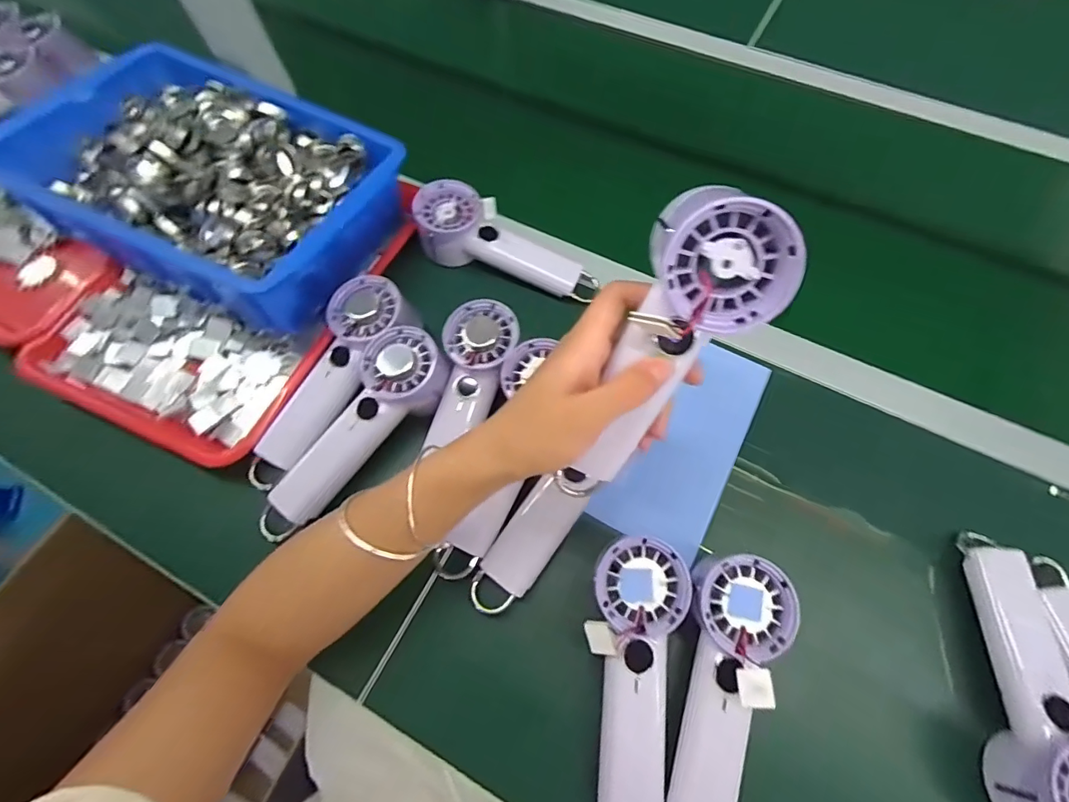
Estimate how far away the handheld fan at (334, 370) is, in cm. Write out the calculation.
Endpoints: (405, 298), (247, 474)
Physical size ≈ 21.4 cm
Size in the image = √((405 - 247)² + (474 - 298)²) = 237 px
Focal length ≈ 500 px
Distance = focal length × physical size / size in the image = 500 × 21.4 / 237 = 45.1 cm
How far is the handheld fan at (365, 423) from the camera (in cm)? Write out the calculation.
Endpoints: (420, 328), (277, 542)
Physical size ≈ 21.9 cm
Size in the image = √((420 - 277)² + (542 - 328)²) = 257 px
Distance = focal length × physical size / size in the image = 500 × 21.9 / 257 = 42.6 cm
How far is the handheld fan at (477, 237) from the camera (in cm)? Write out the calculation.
Endpoints: (412, 200), (591, 299)
Physical size ≈ 21.6 cm
Size in the image = √((591 - 412)² + (299 - 200)²) = 205 px
Distance = focal length × physical size / size in the image = 500 × 21.6 / 205 = 52.7 cm
